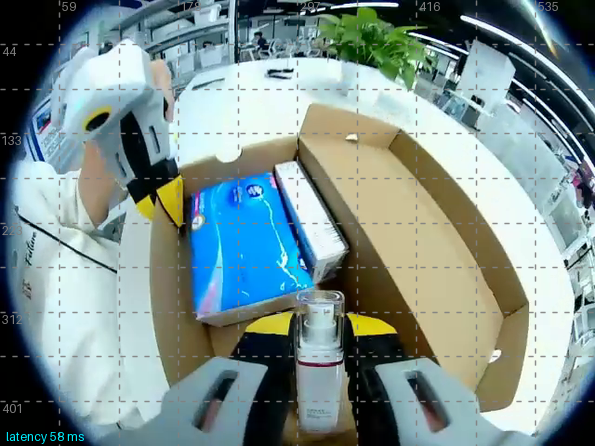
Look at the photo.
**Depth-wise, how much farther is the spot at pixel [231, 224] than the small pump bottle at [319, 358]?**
0.07 m.

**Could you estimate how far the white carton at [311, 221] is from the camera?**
0.16 m.

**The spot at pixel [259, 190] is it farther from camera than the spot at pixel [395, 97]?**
No.

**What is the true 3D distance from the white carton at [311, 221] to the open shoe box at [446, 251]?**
0.13 m.

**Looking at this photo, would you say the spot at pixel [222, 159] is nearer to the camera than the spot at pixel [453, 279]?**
No.

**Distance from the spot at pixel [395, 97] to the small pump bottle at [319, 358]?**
0.94 m.

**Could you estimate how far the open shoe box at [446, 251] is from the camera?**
0.16 m.

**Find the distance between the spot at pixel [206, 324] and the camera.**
0.16 m.

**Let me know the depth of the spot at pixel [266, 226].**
0.17 m.

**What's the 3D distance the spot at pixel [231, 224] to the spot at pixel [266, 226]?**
0.03 m.

